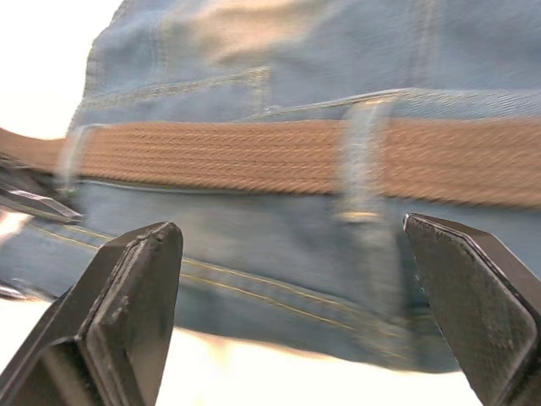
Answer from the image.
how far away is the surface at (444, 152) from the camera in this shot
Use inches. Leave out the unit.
4.0
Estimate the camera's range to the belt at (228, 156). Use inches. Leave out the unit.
5.1
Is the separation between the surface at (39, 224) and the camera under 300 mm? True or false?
True.
